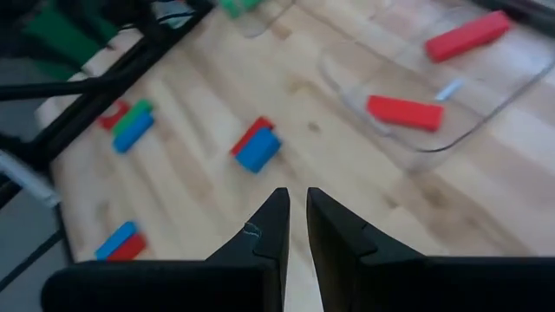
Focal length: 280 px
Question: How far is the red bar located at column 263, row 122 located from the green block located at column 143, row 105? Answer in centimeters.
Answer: approx. 26.5 cm

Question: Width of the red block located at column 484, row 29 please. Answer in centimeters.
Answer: approx. 3.2 cm

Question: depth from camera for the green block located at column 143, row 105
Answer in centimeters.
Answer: approx. 53.7 cm

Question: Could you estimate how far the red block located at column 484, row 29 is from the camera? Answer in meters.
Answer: approx. 0.349 m

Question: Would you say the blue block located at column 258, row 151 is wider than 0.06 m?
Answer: no

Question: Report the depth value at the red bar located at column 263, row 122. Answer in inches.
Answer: approx. 16.6 in

